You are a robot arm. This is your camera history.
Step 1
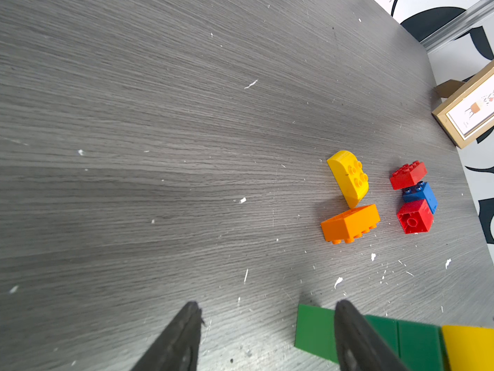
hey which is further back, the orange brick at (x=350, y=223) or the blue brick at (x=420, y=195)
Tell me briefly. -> The blue brick is the more distant one.
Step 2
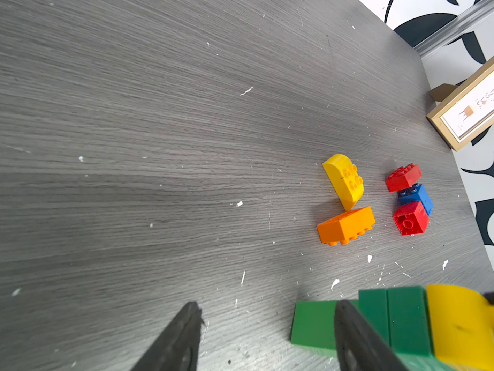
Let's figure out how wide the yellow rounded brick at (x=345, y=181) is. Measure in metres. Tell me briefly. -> I'd estimate 0.034 metres.
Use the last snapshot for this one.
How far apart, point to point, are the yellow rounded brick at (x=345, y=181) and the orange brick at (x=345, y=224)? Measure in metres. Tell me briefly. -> About 0.061 metres apart.
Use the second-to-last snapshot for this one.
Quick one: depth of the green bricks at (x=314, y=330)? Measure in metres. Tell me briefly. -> Its depth is about 0.185 metres.
